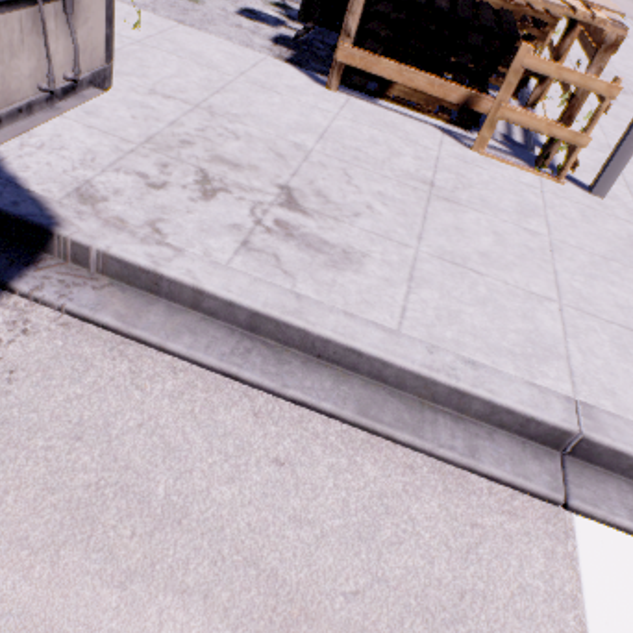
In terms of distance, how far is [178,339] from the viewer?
3.64m

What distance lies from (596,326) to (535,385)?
4.19 feet

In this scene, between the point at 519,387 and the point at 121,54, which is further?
the point at 121,54

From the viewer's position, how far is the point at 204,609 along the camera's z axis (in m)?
2.44

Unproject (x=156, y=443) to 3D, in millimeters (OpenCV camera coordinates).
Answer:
(-857, 682, 3056)

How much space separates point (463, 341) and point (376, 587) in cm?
193

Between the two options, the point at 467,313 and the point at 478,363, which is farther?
the point at 467,313

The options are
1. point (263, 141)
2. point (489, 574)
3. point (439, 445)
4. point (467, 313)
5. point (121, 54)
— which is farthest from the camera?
point (121, 54)

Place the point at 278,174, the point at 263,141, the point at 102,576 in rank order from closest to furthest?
the point at 102,576 < the point at 278,174 < the point at 263,141

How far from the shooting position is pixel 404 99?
8081 millimetres

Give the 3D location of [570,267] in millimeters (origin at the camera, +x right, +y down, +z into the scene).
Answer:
(2315, -419, 5633)

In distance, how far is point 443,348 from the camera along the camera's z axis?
398 cm

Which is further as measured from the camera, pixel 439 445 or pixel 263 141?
pixel 263 141

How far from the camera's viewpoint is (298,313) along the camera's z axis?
3.83 m

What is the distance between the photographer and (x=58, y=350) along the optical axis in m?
3.37

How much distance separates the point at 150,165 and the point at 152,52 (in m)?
2.84

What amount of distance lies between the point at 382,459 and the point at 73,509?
5.63 ft

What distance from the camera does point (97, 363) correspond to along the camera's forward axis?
338cm

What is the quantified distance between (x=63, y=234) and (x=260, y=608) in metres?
2.63

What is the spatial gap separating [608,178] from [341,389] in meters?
5.23

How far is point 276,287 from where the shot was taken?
399cm

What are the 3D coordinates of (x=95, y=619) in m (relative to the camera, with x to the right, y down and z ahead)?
(-0.91, 1.24, 2.28)

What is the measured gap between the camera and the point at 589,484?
12.1 ft
